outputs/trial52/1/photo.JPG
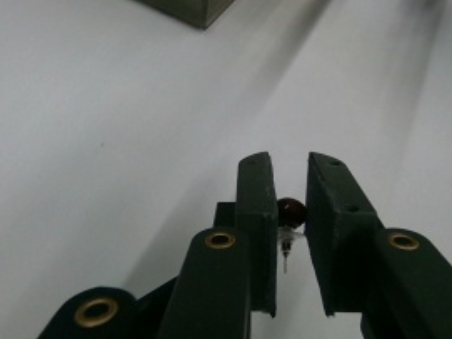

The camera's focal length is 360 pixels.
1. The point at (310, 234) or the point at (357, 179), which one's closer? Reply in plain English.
I'd say the point at (310, 234).
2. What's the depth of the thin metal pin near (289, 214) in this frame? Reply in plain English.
It's about 9.3 cm away.
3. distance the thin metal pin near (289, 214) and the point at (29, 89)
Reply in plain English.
That's roughly 13.1 cm.
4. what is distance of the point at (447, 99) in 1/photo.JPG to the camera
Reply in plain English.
Roughly 18.7 cm from the viewpoint.
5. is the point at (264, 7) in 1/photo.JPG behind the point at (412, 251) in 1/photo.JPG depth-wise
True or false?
true
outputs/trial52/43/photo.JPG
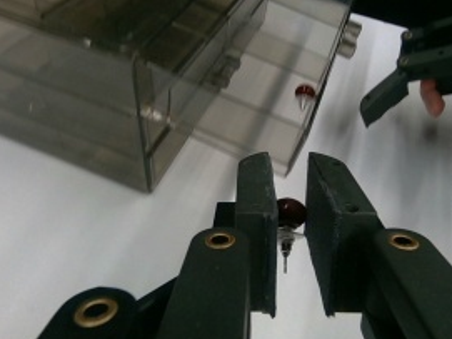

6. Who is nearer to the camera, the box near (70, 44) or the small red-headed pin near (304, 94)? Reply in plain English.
I'd say the box.
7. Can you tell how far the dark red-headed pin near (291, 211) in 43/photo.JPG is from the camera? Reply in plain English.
About 9.4 cm from the camera.
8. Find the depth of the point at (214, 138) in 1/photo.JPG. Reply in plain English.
I'd estimate 15.9 cm.
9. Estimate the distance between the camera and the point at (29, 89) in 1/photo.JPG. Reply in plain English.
Roughly 16.2 cm from the viewpoint.
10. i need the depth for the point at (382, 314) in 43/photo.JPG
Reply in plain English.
Roughly 6.8 cm from the viewpoint.
